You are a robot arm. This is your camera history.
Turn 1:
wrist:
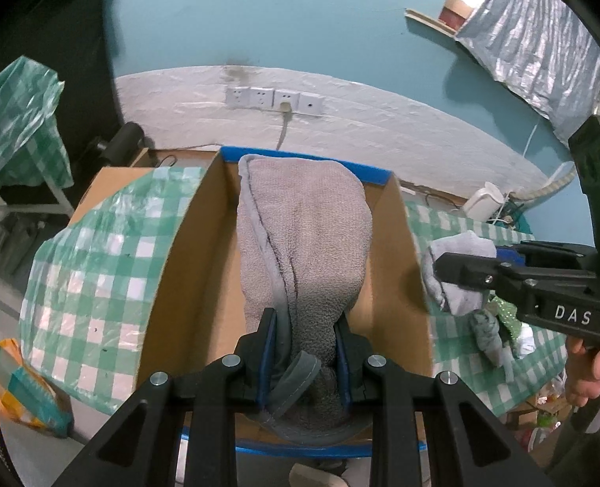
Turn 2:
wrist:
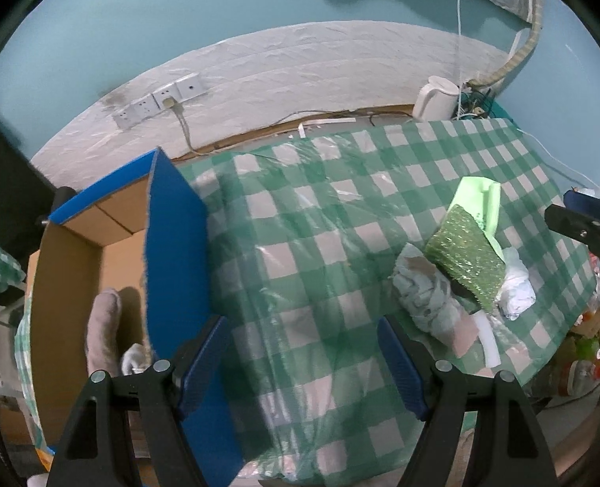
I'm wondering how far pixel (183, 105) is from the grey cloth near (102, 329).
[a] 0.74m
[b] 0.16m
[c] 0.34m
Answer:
[a]
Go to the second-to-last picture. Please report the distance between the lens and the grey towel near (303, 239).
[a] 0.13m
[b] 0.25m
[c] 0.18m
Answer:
[a]
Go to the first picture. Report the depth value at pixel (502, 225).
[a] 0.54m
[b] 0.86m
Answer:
[b]
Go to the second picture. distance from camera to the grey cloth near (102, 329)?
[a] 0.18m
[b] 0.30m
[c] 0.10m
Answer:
[a]
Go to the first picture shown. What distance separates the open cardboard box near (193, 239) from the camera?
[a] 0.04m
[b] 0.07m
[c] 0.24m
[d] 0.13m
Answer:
[c]
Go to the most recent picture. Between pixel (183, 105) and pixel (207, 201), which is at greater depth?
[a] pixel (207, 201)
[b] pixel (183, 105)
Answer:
[b]
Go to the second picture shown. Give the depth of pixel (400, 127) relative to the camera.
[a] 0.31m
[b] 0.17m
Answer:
[a]
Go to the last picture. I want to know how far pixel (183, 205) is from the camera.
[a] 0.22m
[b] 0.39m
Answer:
[a]
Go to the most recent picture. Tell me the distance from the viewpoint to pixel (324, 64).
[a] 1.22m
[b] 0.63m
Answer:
[b]
